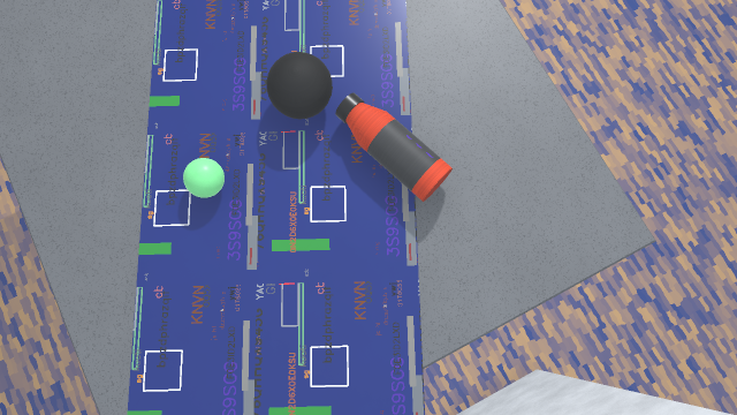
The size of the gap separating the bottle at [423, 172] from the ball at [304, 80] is 0.5 inches.
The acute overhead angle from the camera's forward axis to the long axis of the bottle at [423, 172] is 45 deg.
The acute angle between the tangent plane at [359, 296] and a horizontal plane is 0 deg.
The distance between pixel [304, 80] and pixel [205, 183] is 5.5 inches.
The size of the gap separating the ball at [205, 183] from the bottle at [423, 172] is 5.0 inches.
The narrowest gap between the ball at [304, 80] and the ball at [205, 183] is 3.2 inches.
